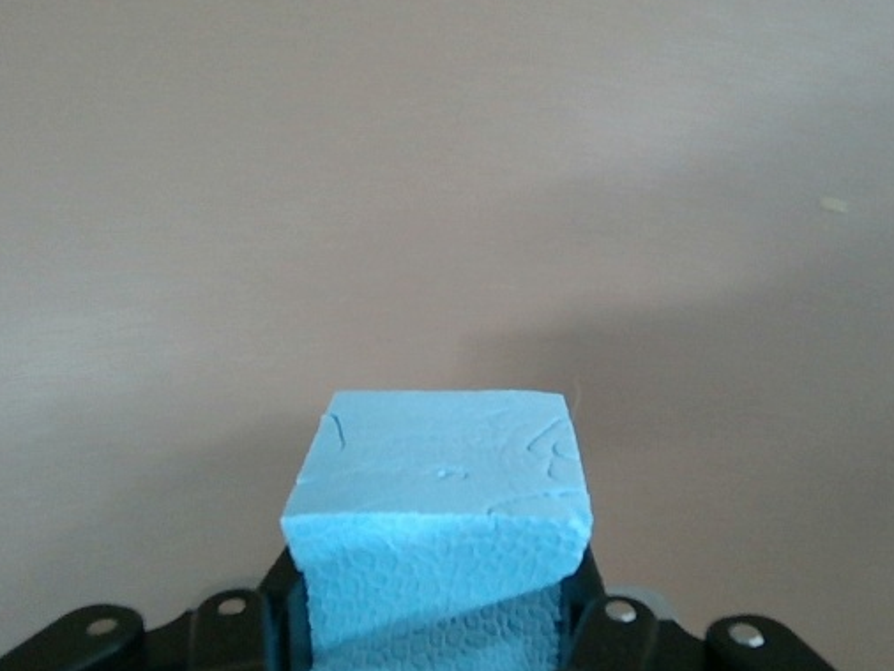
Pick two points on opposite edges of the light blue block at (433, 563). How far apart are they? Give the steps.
Real size ≈ 5.3 cm
Edges: (297, 563), (578, 563)
Size in the image = 578 - 297 = 281 px
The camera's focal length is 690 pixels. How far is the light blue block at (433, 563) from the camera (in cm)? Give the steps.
Depth = focal length × real size / size in the image = 690 × 5.3 / 281 = 13.0 cm
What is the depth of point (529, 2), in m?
0.278
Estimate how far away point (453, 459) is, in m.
0.149
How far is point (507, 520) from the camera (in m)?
0.128
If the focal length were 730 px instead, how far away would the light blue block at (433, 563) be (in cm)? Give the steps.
Depth = focal length × real size / size in the image = 730 × 5.3 / 281 = 13.8 cm
